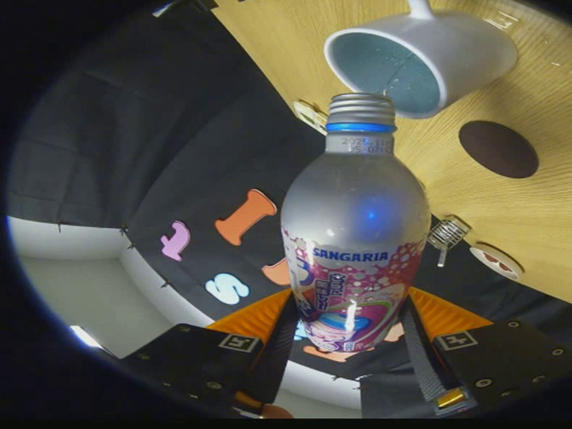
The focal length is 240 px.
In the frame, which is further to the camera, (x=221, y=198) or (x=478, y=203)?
(x=221, y=198)

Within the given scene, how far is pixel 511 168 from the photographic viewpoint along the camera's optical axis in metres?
0.155

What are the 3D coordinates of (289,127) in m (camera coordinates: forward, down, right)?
(0.845, -0.377, 0.001)

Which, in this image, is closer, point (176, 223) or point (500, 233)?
point (500, 233)

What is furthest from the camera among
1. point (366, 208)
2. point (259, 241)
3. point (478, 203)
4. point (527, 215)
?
point (259, 241)

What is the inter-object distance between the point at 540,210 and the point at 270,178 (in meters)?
0.830

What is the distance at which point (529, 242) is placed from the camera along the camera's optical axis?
213 mm

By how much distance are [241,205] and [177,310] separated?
2.924ft

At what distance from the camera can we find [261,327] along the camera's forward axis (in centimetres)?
9.7

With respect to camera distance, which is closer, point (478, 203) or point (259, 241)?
point (478, 203)

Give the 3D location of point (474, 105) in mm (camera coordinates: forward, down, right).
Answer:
(137, -113, 159)

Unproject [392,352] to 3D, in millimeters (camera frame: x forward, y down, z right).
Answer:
(769, 686, 407)

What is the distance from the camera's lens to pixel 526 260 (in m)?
0.260

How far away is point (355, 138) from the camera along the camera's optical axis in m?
0.081

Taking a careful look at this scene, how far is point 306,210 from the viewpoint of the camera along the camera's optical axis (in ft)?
0.279

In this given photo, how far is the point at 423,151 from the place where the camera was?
0.303 m

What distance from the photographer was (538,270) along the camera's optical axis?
0.235m

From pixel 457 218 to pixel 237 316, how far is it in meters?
0.485

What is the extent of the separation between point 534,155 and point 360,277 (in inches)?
8.03

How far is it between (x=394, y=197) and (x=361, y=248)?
0.077 feet

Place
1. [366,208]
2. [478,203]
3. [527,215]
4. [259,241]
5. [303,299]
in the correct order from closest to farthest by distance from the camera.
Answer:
[366,208] < [303,299] < [527,215] < [478,203] < [259,241]

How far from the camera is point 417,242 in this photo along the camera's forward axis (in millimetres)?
80

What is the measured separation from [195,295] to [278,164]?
29.69 inches
